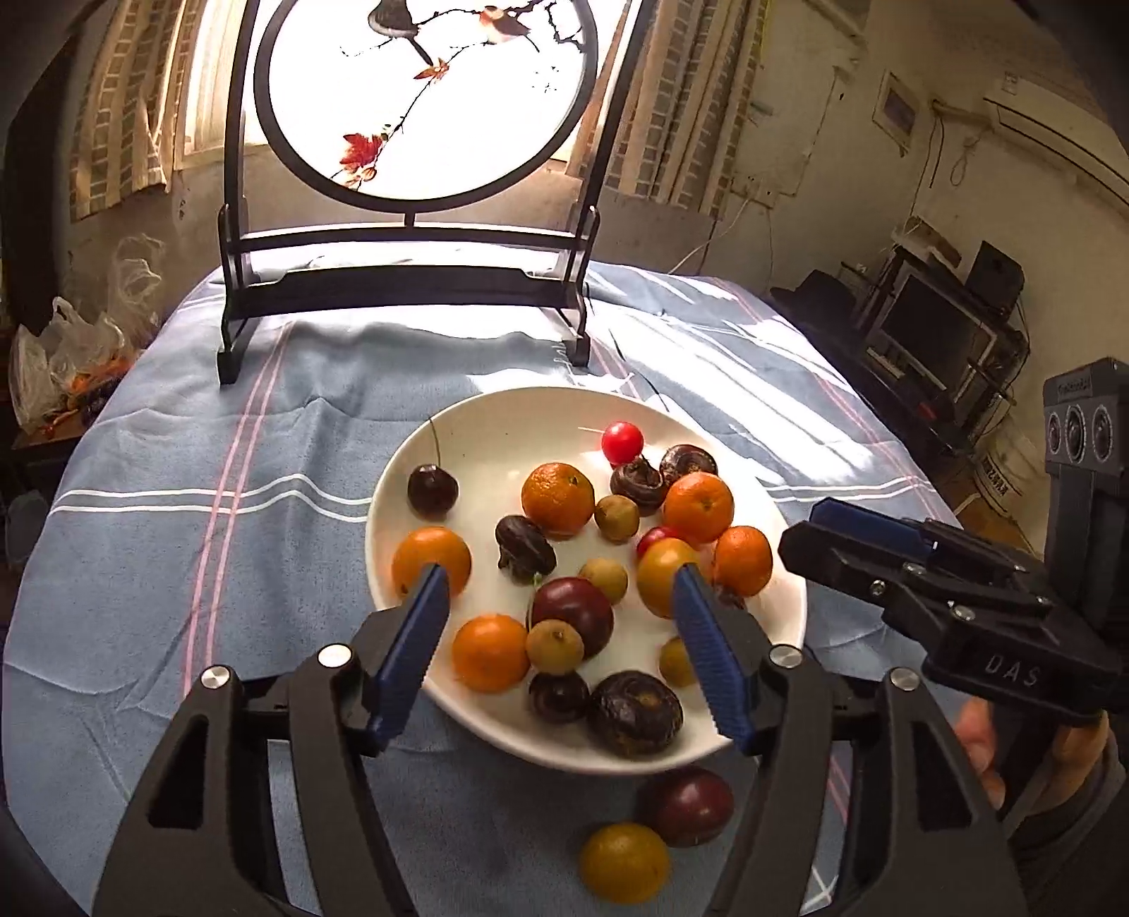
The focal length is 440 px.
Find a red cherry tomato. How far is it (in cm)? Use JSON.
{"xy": [622, 439], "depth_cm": 29.6}
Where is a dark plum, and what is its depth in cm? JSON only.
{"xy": [686, 806], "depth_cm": 13.1}
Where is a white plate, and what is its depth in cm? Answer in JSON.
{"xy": [494, 438], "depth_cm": 28.8}
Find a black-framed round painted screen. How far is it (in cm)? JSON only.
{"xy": [417, 106], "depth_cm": 25.8}
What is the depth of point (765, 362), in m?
0.540
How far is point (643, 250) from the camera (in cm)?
109.5
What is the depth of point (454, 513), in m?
0.247
